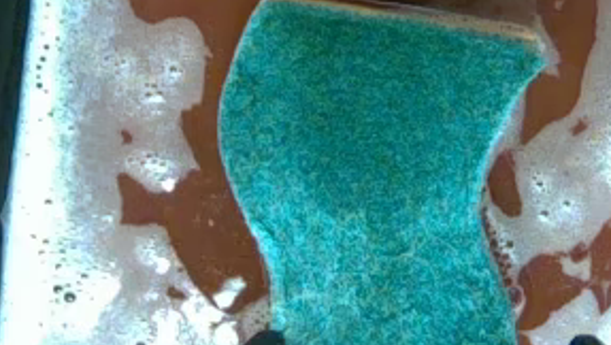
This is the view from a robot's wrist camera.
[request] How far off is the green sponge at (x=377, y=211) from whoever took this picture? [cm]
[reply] 15.9 centimetres.
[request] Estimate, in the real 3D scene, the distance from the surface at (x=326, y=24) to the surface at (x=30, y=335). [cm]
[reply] 11.7 centimetres.
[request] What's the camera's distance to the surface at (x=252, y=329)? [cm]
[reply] 19.3 centimetres.
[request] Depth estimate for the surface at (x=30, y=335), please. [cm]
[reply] 20.0 centimetres.
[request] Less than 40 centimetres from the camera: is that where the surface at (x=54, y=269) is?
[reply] Yes.
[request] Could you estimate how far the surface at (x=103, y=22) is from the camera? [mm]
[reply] 179 millimetres.
